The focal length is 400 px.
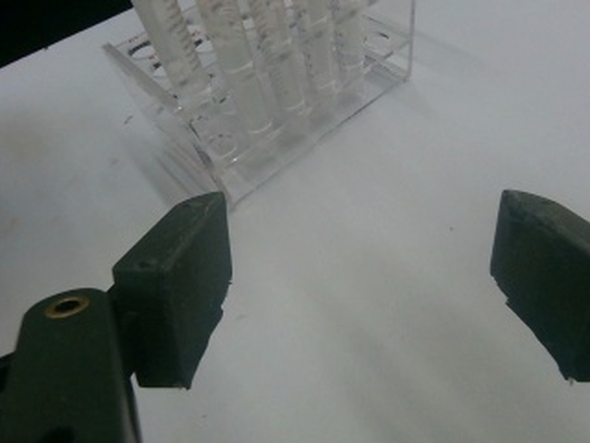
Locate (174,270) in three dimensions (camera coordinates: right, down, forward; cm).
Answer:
(-2.2, 0.9, 7.6)

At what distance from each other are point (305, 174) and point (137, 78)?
9.8 centimetres

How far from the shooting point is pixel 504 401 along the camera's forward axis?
15.0 centimetres

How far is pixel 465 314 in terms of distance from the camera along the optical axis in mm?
172

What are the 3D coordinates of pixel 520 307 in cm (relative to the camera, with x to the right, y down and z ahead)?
(5.0, 1.9, 8.4)

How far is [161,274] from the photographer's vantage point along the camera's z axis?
0.238 ft

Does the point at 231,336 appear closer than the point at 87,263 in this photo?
Yes

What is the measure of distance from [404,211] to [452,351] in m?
0.076

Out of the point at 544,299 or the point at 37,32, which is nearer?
the point at 544,299

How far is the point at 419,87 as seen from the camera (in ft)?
0.859

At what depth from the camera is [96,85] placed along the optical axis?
0.328 meters

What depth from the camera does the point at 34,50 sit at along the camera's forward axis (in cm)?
40.6

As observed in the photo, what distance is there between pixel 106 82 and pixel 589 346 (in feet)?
1.165

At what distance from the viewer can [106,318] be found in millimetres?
69

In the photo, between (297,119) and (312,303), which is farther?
(297,119)

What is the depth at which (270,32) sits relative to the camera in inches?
7.85

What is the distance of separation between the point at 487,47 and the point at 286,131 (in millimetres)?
166
